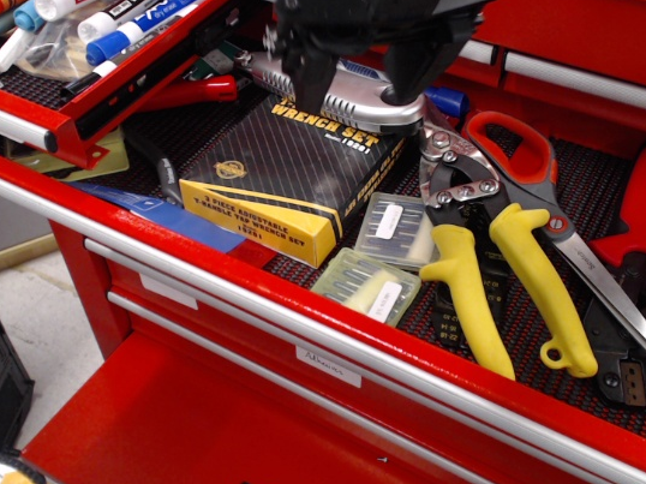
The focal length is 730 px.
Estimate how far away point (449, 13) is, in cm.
31.3
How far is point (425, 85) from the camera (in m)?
0.347
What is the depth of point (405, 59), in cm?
34.9
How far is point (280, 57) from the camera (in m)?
0.291
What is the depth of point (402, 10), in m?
0.280
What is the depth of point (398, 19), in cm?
28.4
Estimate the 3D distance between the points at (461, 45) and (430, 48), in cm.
1.5
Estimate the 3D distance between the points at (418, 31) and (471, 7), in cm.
2.4
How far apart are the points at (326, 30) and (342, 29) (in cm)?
1.4
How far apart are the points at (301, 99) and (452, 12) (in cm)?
7.4
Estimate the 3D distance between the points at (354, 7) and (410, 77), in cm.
7.5
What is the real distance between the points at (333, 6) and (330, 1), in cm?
0.2
